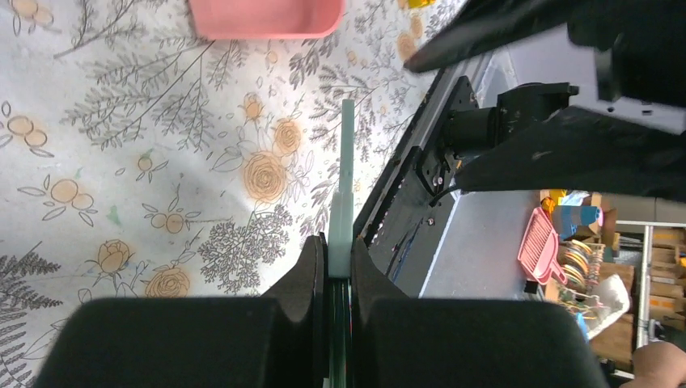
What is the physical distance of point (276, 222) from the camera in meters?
0.287

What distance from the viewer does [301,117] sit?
0.305 meters

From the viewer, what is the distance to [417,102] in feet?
1.449

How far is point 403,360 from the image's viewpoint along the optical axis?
31mm

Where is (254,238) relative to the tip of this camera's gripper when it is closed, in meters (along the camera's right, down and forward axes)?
(-0.068, 0.013, 0.123)

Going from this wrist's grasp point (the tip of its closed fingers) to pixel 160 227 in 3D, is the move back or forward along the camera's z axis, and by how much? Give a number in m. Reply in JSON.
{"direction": "forward", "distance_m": 0.072}

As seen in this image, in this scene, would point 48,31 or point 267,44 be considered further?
point 267,44

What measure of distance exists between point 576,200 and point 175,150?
3.335ft

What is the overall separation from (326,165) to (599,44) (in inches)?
8.72

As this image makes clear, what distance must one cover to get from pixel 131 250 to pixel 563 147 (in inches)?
9.56

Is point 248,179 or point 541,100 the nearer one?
point 248,179

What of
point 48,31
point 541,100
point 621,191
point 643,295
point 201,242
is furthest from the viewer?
point 643,295

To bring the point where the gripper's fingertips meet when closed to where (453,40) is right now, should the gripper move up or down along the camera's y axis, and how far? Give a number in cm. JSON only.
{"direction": "up", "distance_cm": 7.7}

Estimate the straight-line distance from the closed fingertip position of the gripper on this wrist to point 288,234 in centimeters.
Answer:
15.4

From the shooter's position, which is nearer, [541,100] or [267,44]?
[267,44]

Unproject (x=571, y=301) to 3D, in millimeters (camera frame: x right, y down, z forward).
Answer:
(1865, 851, 2831)

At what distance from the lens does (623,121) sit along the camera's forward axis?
0.157 m

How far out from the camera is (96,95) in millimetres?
196

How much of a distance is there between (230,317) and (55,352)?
0.016 metres

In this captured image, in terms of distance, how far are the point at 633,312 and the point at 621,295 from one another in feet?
2.343

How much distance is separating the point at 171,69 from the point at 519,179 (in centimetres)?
21.8

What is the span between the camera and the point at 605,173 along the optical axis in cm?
14.4

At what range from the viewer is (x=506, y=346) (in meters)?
0.031

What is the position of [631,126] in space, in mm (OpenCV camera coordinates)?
(128, -32, 153)

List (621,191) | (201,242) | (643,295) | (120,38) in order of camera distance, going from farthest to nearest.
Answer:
(643,295) > (201,242) > (120,38) > (621,191)

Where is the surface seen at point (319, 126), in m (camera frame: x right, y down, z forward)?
(-0.023, -0.066, 0.321)

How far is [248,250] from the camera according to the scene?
0.268 m
